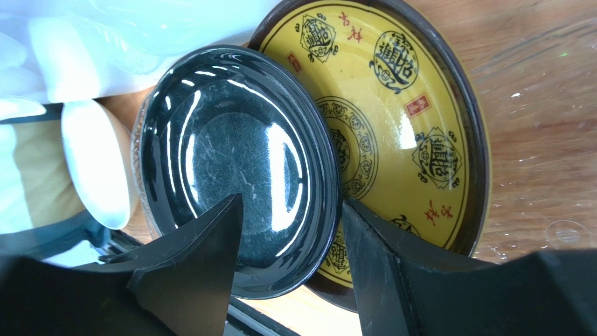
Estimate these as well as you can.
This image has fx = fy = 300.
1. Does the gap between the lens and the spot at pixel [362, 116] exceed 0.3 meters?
no
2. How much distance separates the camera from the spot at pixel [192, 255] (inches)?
~3.1 inches
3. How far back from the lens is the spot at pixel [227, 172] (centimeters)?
~18.6 centimeters
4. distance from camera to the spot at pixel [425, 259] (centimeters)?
~7.0 centimeters
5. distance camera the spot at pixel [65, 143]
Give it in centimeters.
~53.9 centimeters
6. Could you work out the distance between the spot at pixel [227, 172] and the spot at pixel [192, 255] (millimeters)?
~109 millimeters
